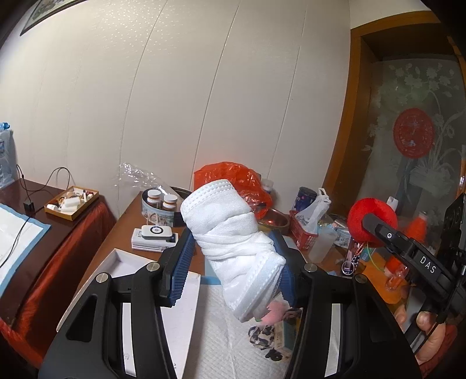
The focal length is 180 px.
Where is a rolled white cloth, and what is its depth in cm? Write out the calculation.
Location: (233, 242)
Opposite edges: (209, 262), (266, 234)
Size in the image = √((266 - 209)² + (262 - 234)²) = 64 px
Physical size ≈ 3.8 cm
Depth = focal length × physical size / size in the image = 180 × 3.8 / 64 = 10.7 cm
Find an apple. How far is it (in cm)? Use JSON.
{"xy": [358, 221], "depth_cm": 15.6}
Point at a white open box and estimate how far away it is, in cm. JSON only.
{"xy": [181, 315], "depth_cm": 32.2}
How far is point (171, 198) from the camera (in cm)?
65.5
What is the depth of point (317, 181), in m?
1.02
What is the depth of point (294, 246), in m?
0.73
